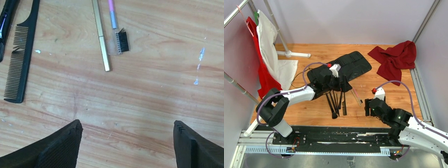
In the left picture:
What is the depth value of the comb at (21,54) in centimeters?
25.4 cm
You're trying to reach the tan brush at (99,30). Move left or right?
left
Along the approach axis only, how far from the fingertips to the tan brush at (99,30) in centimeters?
13.5 cm
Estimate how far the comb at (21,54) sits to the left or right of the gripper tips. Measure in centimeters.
13.2 cm left
